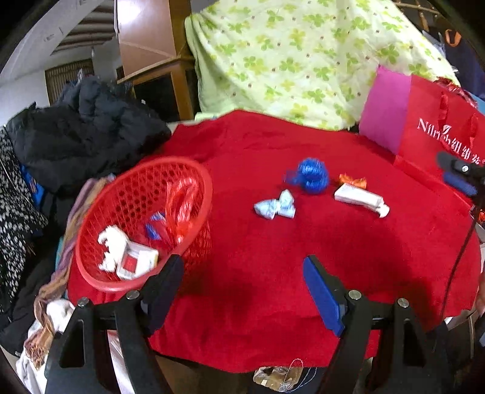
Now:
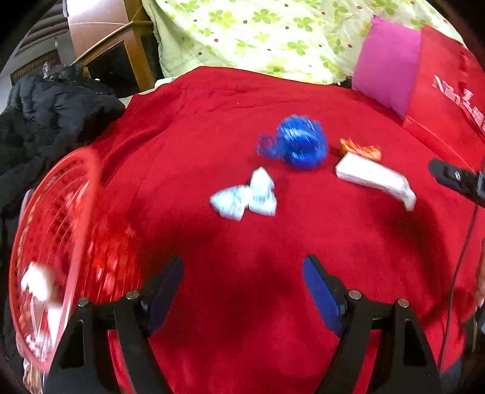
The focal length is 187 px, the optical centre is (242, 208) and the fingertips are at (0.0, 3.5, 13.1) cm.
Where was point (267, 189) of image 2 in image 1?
[289, 203]
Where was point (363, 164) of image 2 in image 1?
[352, 190]
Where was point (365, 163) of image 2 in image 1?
[353, 189]
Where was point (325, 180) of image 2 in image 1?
[326, 201]
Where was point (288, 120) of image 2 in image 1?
[304, 161]
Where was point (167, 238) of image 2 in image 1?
[224, 228]
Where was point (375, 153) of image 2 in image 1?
[363, 183]
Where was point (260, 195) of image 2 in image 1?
[285, 205]
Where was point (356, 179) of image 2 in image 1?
[347, 200]
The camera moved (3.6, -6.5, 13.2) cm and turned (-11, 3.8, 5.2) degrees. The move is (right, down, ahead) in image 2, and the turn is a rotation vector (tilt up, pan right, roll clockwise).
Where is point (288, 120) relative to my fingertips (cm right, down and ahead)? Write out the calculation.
In image 1: (304, 161)
Lens distortion: too large to triangulate
Depth by eye ≈ 20.3 cm
Right of the camera ≈ 5.5 cm
Down from the camera ≈ -10.6 cm
From the fingertips = (right, down, depth) − fingertips = (5.5, -10.6, 20.3) − (0.0, 3.5, 13.1) = (5.5, -14.1, 7.2) cm
Between the fingers? no
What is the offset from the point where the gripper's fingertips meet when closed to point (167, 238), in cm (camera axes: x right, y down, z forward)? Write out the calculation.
In image 1: (224, 228)
Lens distortion: too large to triangulate
Depth by eye ≈ 22.2 cm
Right of the camera ≈ -9.5 cm
Down from the camera ≈ 3.9 cm
From the fingertips = (right, down, depth) − fingertips = (-9.5, 3.9, 22.2) − (0.0, 3.5, 13.1) = (-9.5, 0.4, 9.1) cm
Between the fingers? no
